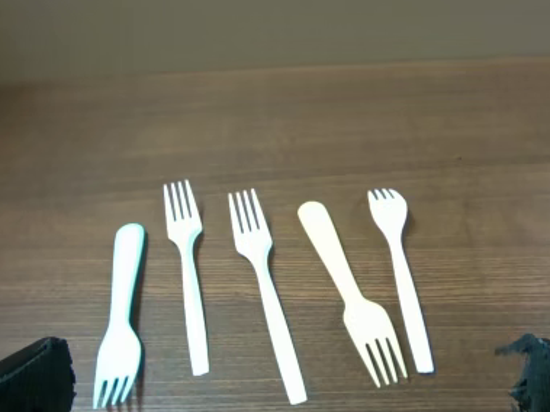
Horizontally, the pale handle at (x=314, y=213) is offset from the gripper to the right.
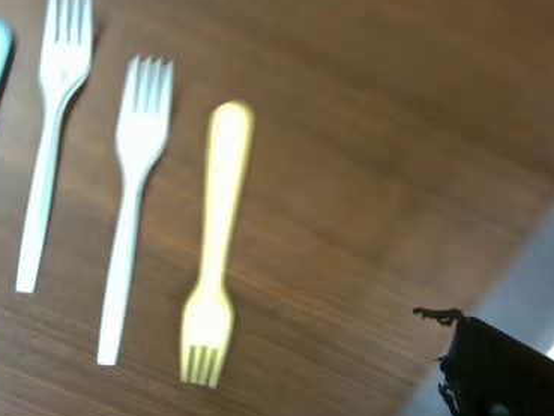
Horizontally, the white fork at (x=149, y=86) is offset from the gripper to the left.
